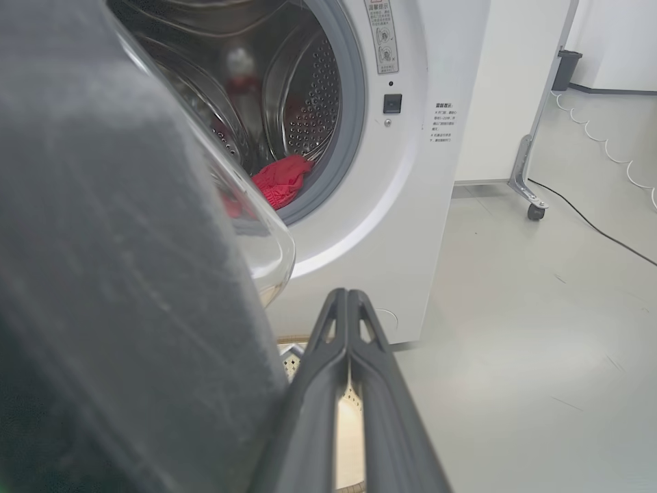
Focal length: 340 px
does the camera sit more than 87 cm from the spot at (x=592, y=438)
Answer: no
Checking: how far is the spot at (x=592, y=438) from the spot at (x=636, y=64), in centimeters? Round it.
Answer: about 283 cm
Which one's nearer, the spot at (x=636, y=64) or the spot at (x=488, y=468)?
Answer: the spot at (x=488, y=468)
Give the depth of the spot at (x=614, y=181) relative to the camera. Measure in centimeters. Round it.
Answer: about 118 cm
